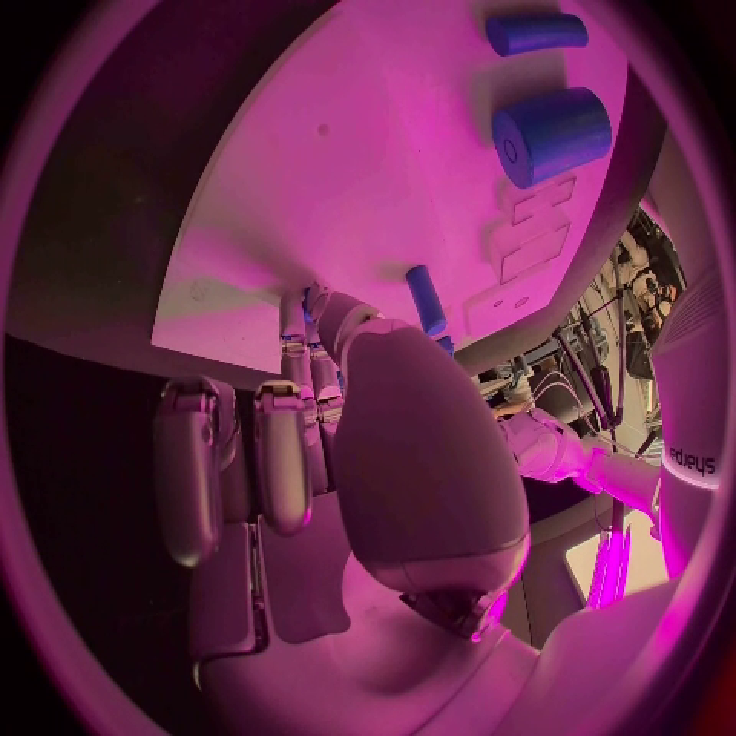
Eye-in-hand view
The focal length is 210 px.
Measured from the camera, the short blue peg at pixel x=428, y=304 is 12 cm away.
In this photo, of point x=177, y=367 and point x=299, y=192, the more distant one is point x=177, y=367.
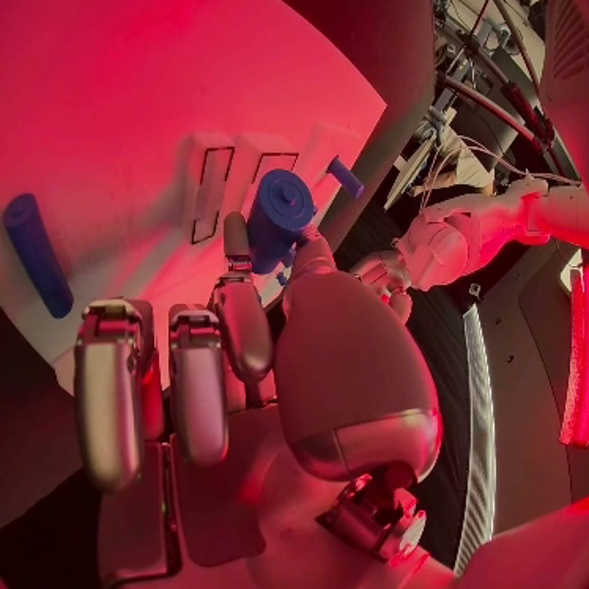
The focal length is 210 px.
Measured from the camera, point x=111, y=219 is 8 cm away.
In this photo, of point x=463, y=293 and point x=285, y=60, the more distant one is point x=463, y=293.
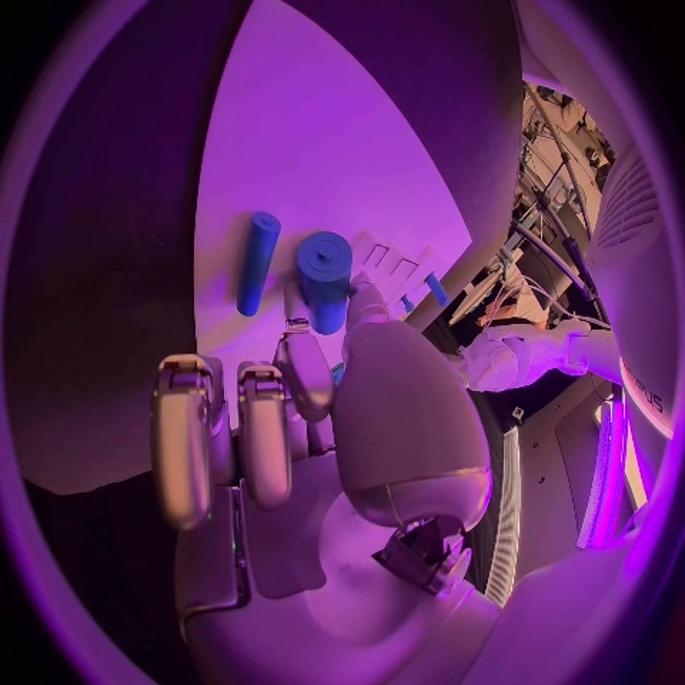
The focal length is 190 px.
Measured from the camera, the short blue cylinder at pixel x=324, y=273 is 10 cm away.
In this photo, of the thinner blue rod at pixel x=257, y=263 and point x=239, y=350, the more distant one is point x=239, y=350.
